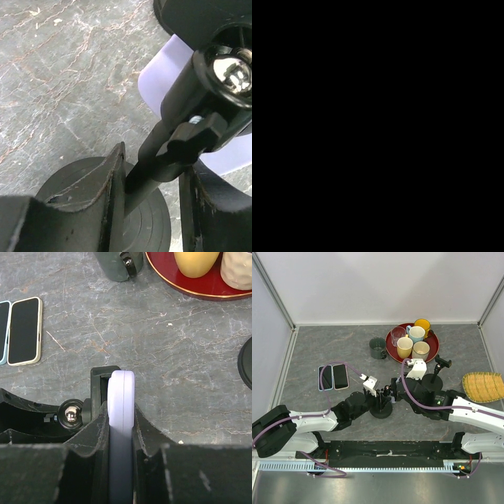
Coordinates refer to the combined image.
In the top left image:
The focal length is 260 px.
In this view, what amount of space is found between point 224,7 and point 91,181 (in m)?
0.08

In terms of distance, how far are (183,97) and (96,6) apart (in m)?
0.28

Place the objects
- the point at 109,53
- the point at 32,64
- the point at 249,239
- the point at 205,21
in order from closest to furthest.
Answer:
the point at 249,239 → the point at 205,21 → the point at 32,64 → the point at 109,53

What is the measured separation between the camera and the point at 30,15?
0.28m

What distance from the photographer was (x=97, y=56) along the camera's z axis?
28.5 centimetres

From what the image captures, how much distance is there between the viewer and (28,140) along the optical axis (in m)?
0.24

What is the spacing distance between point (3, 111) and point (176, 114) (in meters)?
0.20

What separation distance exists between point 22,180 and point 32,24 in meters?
0.17

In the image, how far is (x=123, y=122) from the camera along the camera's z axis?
0.26 meters

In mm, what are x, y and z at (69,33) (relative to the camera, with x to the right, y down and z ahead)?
(-61, -102, 288)

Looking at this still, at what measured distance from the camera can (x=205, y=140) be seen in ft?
0.23

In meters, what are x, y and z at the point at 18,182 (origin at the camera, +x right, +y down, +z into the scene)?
(-0.088, 0.046, 0.222)

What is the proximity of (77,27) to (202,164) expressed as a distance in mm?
242

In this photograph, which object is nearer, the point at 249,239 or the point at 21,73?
the point at 249,239

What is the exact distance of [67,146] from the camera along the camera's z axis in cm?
24.2

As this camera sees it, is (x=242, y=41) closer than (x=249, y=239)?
No

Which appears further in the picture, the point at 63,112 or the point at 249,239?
the point at 63,112

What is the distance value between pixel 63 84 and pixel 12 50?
6.0cm

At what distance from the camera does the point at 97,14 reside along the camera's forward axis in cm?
30.6

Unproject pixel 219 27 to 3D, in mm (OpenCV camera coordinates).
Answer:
(33, -35, 87)

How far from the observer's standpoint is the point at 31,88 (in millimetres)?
254

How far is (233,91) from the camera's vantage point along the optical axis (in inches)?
2.64

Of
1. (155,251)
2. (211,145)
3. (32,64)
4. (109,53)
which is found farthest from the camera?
(109,53)
